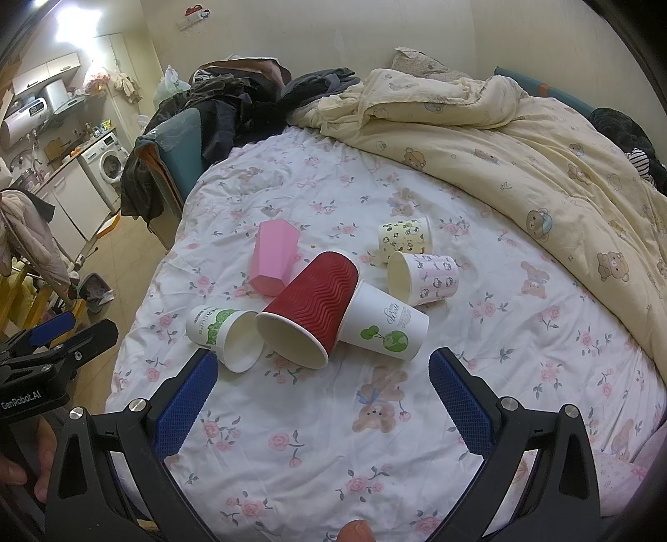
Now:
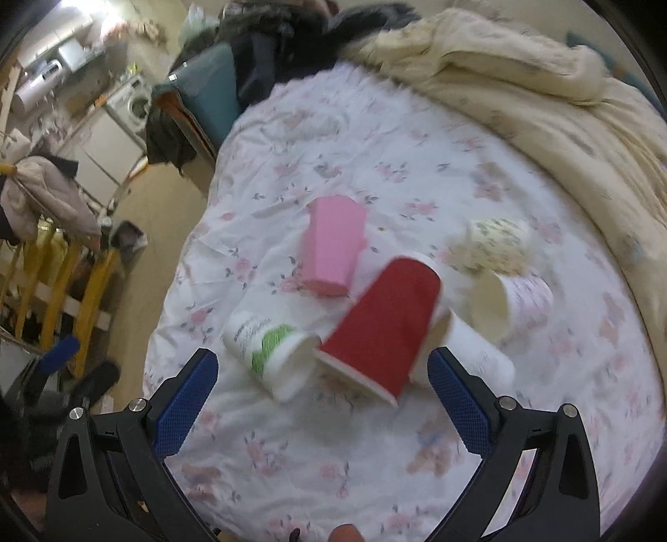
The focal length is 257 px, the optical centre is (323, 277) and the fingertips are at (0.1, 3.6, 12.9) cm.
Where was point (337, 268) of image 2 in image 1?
[275, 268]
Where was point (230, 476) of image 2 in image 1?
[188, 459]
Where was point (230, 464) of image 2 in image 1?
[188, 446]
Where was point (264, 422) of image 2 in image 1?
[219, 401]
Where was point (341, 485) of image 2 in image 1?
[292, 454]
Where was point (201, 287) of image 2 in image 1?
[168, 296]
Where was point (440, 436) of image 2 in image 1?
[379, 393]
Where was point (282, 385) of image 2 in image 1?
[234, 361]
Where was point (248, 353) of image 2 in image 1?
[205, 329]
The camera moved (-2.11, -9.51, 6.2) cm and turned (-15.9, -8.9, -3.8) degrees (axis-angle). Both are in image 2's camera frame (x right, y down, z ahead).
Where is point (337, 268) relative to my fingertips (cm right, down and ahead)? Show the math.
Same point in image 1: (275, 268)
Lens distortion: small
With the camera's turn undone = (275, 268) rotated by (15.9, 8.9, 3.8) degrees = (317, 193)
Disparity in y = 193 - 268 = -75 px
Pixels from centre = 193 - 277 = -84 px
Depth = (focal length × move down - pixels from centre × move ahead) / disparity = (257 × (-9.51) - (-84) × 6.2) / (-75) = (-2444.07 - (-520.8)) / (-75) = -1923.27 / (-75) = 25.6 cm
Right of the camera = (x - centre x) × depth / focal length = (337 - 323) × 25.6 / 257 = 1.4 cm
Down from the camera = (y - centre y) × depth / focal length = (268 - 277) × 25.6 / 257 = -0.9 cm
Offset = (right, down, depth) - fingertips = (1.4, -0.9, 25.6) - (0.1, 3.6, 12.9) = (1.3, -4.5, 12.7) cm
Would the fingertips close on that exact spot? no
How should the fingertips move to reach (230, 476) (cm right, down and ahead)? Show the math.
Same point in image 1: (188, 459)
Lens distortion: too large to triangulate
Depth ≈ 20.8 cm
Right of the camera ≈ -10.4 cm
Down from the camera ≈ 22.2 cm
Offset = (right, down, depth) - fingertips = (-10.4, 22.2, 20.8) - (0.1, 3.6, 12.9) = (-10.5, 18.6, 7.9) cm
Would the fingertips close on that exact spot? no
